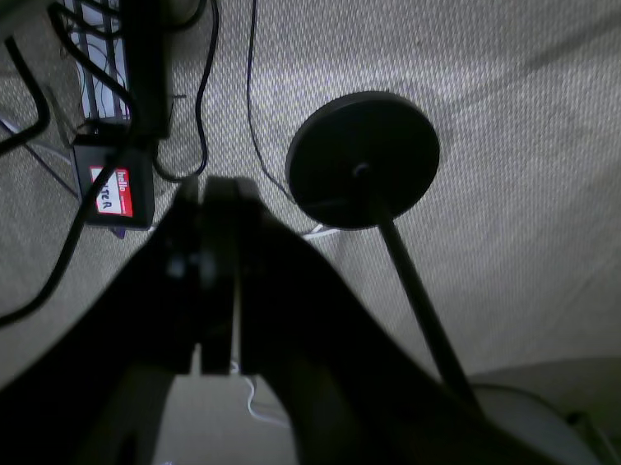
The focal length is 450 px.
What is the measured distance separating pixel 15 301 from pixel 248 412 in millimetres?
663

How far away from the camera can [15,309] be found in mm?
821

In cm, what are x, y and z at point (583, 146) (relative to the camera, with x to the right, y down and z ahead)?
(39.2, -12.5, 75.4)

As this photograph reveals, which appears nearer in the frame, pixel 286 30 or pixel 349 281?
pixel 286 30

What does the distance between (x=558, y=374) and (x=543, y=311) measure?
276 mm

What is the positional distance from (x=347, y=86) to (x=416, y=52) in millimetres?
91

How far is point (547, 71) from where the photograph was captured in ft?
2.18

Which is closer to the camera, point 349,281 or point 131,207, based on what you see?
point 131,207

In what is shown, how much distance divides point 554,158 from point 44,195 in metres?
0.79

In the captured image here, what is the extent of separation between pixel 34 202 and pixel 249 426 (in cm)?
86.4

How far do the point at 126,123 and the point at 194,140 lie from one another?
0.11 m

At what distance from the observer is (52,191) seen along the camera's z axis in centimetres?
66.2

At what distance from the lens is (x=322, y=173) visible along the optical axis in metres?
0.68

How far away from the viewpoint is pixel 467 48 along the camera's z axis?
0.62 m

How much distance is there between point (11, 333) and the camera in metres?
0.87

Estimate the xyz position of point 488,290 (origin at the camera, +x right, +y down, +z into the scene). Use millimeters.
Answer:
(334, 114, 947)

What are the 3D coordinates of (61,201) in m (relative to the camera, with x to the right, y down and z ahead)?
(-0.406, -0.052, 0.679)

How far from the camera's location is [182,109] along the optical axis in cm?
60.9

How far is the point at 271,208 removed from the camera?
0.74 metres

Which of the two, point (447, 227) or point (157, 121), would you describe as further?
point (447, 227)

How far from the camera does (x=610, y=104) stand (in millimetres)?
715
